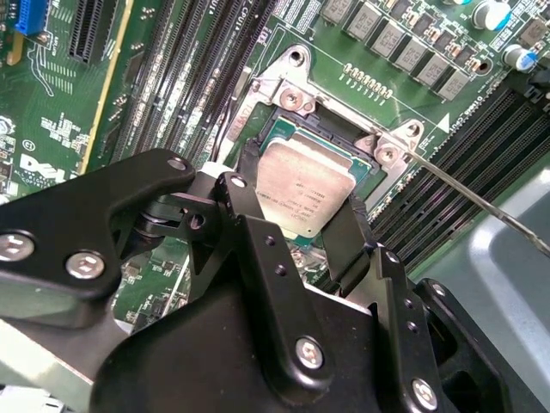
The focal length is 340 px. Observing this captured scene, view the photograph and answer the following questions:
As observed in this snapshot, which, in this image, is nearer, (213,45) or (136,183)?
(136,183)

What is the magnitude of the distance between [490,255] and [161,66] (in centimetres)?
16.7

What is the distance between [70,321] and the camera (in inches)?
2.33

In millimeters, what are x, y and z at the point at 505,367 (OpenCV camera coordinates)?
(62, 44, 90)

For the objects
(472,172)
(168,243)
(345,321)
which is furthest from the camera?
(168,243)

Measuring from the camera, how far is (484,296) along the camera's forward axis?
152 mm

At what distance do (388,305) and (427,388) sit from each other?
0.080 ft

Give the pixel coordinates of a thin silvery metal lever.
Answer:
(481,202)

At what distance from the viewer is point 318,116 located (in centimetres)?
13.7

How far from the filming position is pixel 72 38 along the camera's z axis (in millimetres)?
113

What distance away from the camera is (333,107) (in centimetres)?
12.8

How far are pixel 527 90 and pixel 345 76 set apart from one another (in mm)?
63

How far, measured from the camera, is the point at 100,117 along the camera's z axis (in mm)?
105

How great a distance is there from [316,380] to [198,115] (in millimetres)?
108

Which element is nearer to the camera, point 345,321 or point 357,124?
point 345,321

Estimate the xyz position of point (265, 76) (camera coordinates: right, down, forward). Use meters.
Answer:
(-0.003, -0.048, 0.127)

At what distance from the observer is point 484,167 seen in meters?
0.147

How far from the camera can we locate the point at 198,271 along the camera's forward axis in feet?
0.350
